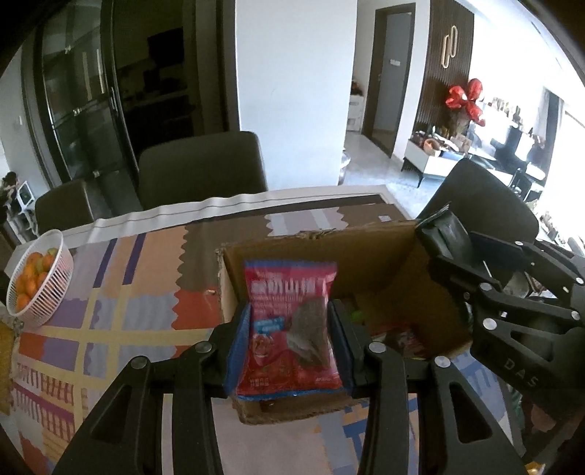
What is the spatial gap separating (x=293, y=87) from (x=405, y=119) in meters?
1.701

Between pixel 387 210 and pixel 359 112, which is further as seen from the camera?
pixel 359 112

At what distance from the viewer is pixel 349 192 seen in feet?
1.724

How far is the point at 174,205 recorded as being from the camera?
476 millimetres

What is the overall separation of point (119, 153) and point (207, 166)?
1.081 meters

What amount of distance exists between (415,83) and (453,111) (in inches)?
19.97

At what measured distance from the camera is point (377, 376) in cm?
6.2

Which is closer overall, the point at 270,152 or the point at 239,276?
the point at 239,276

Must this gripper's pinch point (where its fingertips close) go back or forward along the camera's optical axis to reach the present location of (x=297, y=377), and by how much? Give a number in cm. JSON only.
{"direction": "back", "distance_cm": 3.5}

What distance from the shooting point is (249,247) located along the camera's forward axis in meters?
0.194

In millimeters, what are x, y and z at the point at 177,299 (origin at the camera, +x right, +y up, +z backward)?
(-177, -80, -317)

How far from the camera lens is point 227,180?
1.894 ft

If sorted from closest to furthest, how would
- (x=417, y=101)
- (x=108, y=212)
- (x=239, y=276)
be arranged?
(x=239, y=276) → (x=108, y=212) → (x=417, y=101)

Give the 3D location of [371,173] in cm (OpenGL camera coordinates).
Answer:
(84.0, 77.8, -211.9)

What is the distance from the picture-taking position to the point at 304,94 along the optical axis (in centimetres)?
95.6

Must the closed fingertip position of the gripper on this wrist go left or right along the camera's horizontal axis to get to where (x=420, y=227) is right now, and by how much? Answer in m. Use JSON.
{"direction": "right", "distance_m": 0.084}

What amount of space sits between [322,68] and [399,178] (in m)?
1.590

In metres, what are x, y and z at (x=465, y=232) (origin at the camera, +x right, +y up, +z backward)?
(0.129, 0.012, -0.127)

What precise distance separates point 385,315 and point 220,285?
9.52 inches

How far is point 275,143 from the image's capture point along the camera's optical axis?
1143 mm

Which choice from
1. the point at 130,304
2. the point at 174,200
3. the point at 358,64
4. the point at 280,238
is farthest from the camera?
the point at 358,64

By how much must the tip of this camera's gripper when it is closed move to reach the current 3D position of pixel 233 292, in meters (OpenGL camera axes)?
(-0.055, -0.009, -0.085)

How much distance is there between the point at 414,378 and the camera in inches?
2.39

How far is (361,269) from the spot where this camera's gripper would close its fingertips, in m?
0.158

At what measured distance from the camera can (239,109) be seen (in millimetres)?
961

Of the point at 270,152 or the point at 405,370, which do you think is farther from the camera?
the point at 270,152

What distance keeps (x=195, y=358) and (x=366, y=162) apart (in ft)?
8.485
